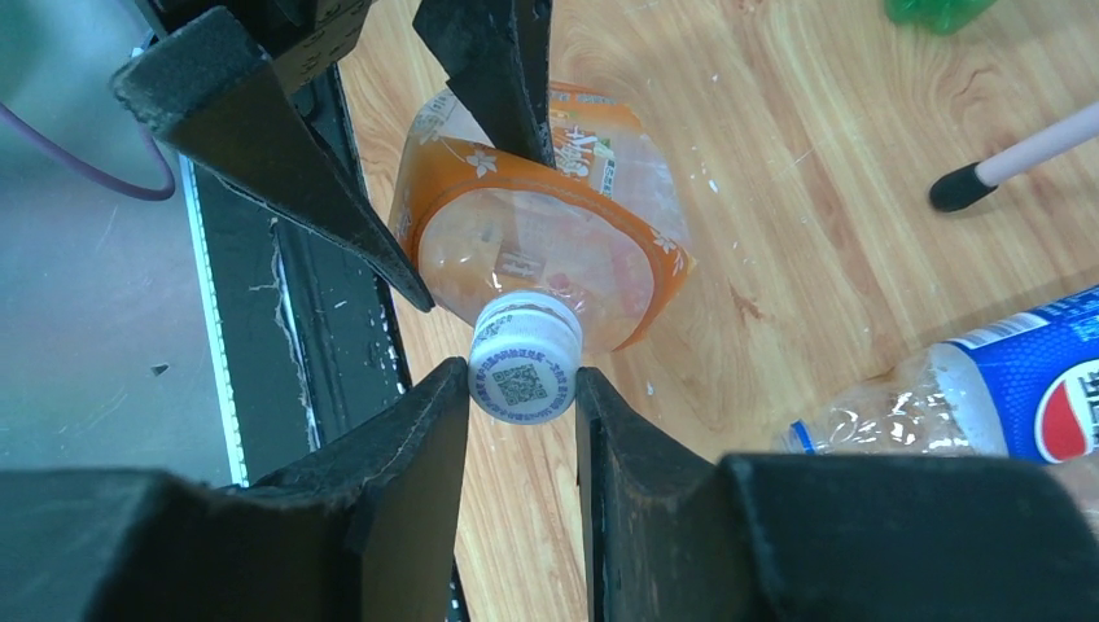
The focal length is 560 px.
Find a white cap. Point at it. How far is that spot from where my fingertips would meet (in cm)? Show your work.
Where the fingertips would meet: pixel (521, 375), depth ≈ 14.9 cm
White cap: pixel (528, 333), depth ≈ 13.6 cm
Ahead = object depth - fingertip depth = 13.6 - 14.9 = -1.3 cm
Right of the fingertips ≈ 0.2 cm
Down from the fingertips ≈ -1.2 cm
Straight-line distance = √(ahead² + right² + down²) = √((-1.3)² + 0.2² + (-1.2)²) = 1.8 cm
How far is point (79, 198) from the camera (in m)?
0.43
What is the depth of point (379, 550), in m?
0.07
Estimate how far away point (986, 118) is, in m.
0.30
